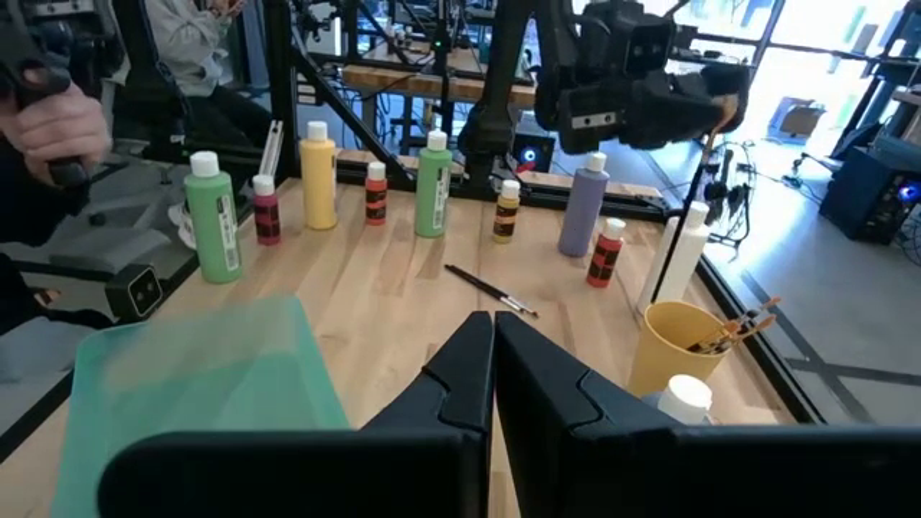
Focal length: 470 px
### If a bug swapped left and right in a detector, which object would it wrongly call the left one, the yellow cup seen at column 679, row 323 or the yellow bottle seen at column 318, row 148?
The yellow cup

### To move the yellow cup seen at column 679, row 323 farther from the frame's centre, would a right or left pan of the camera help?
Left

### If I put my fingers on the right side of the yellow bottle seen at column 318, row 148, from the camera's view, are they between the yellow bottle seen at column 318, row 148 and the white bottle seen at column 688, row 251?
Yes

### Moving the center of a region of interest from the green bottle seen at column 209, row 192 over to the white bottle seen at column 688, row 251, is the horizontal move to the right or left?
Right

